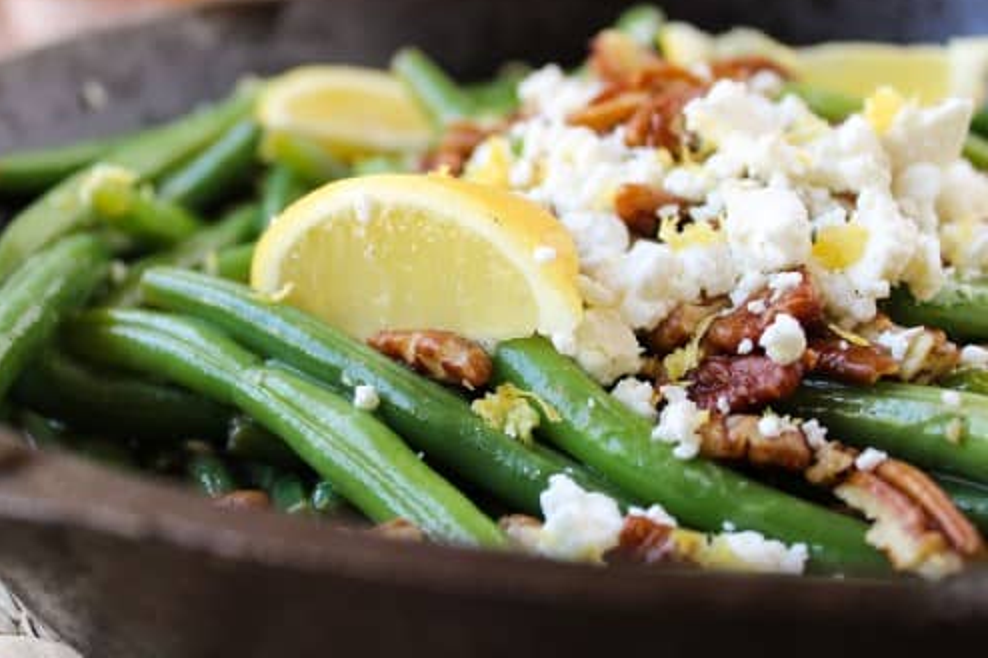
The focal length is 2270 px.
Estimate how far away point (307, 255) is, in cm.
39.3
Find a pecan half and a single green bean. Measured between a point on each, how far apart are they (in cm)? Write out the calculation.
Pecan half: pixel (437, 355), depth: about 37.1 cm
Single green bean: pixel (379, 373), depth: about 37.1 cm
Offset in the image plane: about 1.0 cm
Depth offset = 37.1 - 37.1 = 0.0 cm
Straight-line distance = sqrt(offset in the image plane^2 + depth offset^2) = sqrt(1.0^2 + 0.0^2) = 1.0 cm
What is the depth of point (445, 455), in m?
0.36
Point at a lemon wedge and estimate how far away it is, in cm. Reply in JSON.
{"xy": [423, 259], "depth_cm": 38.0}
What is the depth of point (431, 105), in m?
0.52
